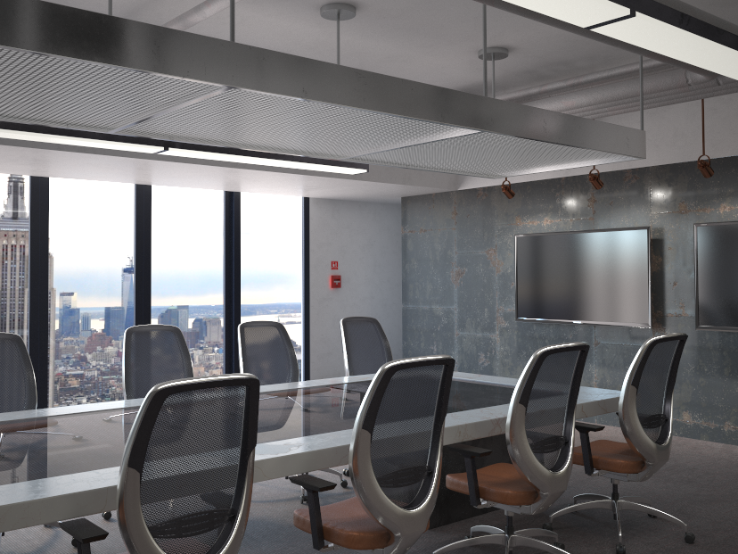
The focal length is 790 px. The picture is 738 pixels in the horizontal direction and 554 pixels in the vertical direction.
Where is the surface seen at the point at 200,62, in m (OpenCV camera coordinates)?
(-0.70, -0.89, 3.26)

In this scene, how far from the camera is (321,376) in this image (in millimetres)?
10493

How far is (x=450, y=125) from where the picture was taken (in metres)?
4.24

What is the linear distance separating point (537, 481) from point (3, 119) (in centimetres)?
321

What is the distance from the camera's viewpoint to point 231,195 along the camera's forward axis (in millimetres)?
9708

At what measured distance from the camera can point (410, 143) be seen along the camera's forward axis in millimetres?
4862

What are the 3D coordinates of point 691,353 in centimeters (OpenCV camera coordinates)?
(295, 70, 729)

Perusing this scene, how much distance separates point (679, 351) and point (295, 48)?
378 cm

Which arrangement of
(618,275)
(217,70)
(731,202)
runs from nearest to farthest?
(217,70), (731,202), (618,275)

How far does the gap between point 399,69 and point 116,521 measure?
439 centimetres

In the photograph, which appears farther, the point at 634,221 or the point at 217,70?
the point at 634,221

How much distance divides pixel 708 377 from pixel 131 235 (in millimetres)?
6148

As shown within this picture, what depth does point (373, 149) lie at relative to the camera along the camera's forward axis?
512cm

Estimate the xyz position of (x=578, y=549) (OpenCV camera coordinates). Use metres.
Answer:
(1.13, 1.47, 4.33)

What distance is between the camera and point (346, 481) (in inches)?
222

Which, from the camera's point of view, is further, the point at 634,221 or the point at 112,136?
the point at 634,221

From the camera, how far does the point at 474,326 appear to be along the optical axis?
367 inches

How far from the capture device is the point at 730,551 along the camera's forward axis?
429cm

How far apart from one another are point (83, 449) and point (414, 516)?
144cm

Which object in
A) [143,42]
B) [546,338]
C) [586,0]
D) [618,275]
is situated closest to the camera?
[586,0]

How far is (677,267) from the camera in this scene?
738 centimetres

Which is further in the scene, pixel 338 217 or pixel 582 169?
pixel 338 217

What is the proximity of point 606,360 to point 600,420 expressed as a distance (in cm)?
61
